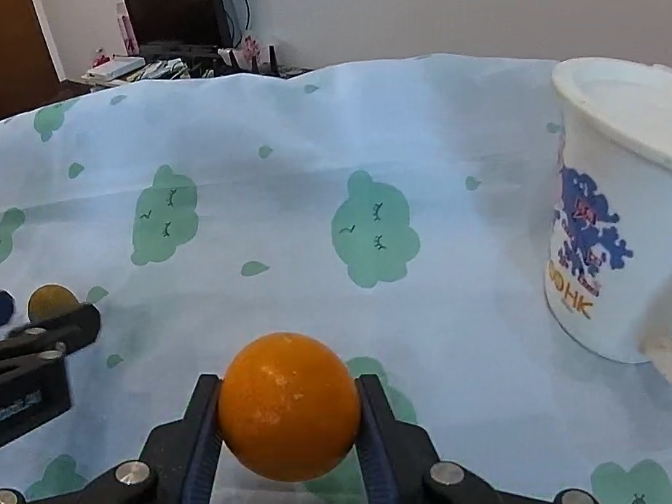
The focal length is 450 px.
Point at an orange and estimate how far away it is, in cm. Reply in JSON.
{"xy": [289, 406], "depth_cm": 9.7}
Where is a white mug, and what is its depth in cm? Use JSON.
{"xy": [629, 261], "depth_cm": 11.3}
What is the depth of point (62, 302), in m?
0.196
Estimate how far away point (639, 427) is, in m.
0.119
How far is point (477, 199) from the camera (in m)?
0.213
